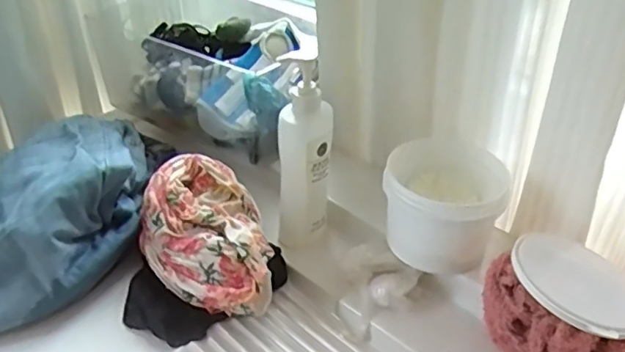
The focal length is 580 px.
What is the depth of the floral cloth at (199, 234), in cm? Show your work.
Opposite edges: (209, 157), (209, 312)
Physical span ≈ 16.6 cm
Span in pixels = 312 - 157 = 155 px
Distance = focal length * physical span / span in pixels = 580 * 16.6 / 155 = 62.1 cm
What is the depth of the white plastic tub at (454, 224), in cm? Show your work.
Opposite edges: (446, 138), (447, 274)
Physical span ≈ 14.5 cm
Span in pixels = sqrt((447 - 446)^2 + (274 - 138)^2) = 136 px
Distance = focal length * physical span / span in pixels = 580 * 14.5 / 136 = 61.8 cm
